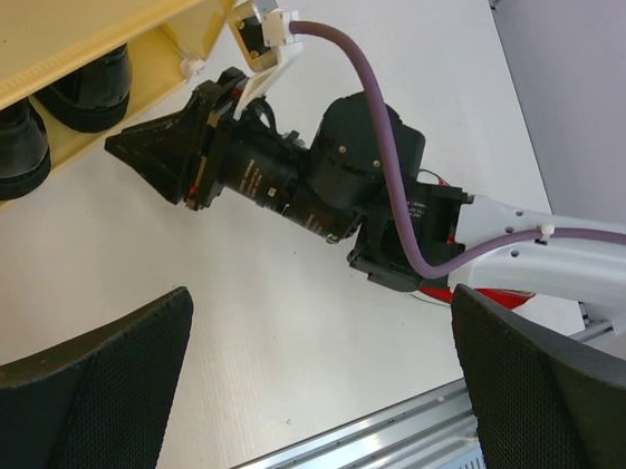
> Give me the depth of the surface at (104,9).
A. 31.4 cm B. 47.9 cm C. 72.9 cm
A
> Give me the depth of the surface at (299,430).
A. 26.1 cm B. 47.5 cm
B
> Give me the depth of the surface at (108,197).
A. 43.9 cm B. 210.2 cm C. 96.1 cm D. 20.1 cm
A
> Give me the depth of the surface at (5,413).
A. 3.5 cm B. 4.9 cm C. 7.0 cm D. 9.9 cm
C
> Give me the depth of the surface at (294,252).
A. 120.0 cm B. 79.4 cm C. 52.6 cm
C
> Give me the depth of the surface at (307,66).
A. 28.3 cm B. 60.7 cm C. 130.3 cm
B
